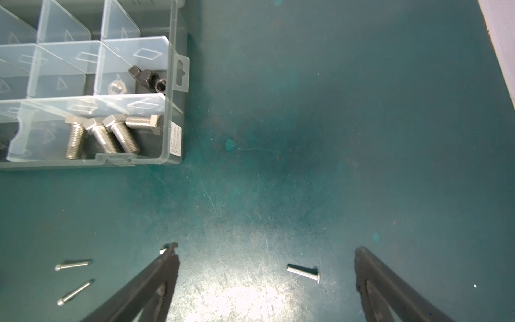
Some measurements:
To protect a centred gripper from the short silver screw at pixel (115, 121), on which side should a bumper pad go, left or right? left
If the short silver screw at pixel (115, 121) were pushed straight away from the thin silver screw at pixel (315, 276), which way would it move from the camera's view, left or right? left
